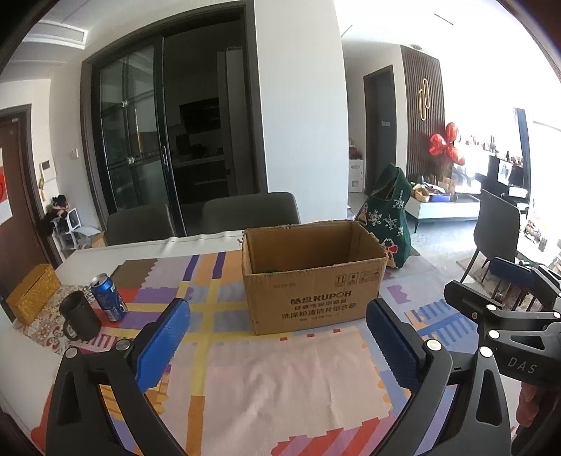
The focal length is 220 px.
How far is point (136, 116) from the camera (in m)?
1.240
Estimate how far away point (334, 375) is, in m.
0.288
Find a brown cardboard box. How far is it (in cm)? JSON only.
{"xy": [308, 276], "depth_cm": 30.9}
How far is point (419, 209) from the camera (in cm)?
202.9
